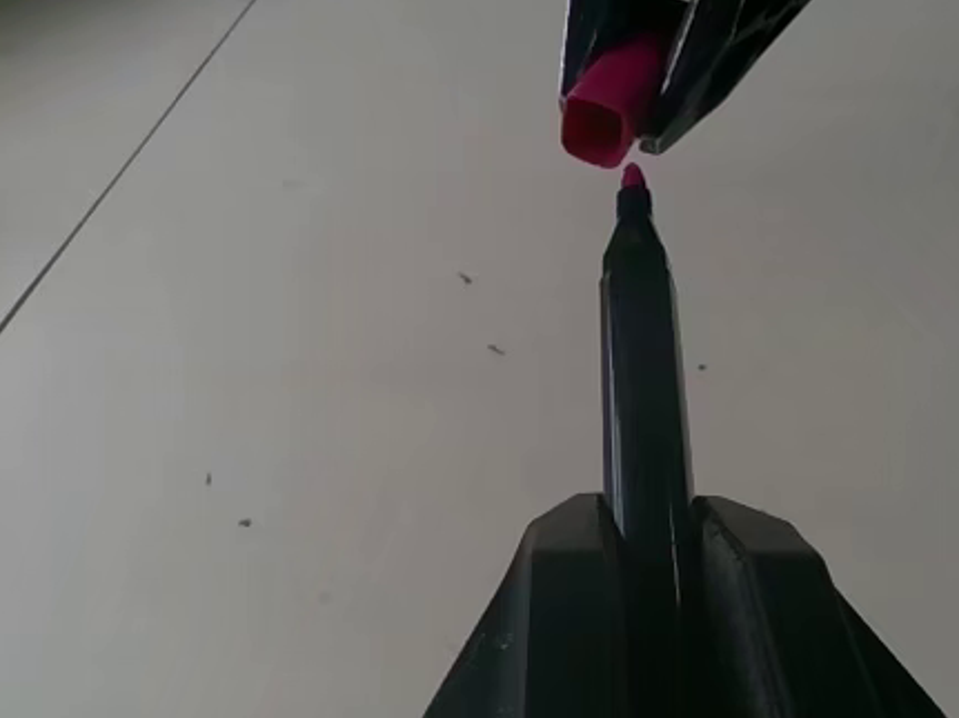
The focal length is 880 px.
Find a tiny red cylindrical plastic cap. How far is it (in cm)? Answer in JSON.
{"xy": [608, 101], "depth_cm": 11.2}
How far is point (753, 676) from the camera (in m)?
0.065
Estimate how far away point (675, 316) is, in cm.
10.0
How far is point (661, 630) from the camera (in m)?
0.080
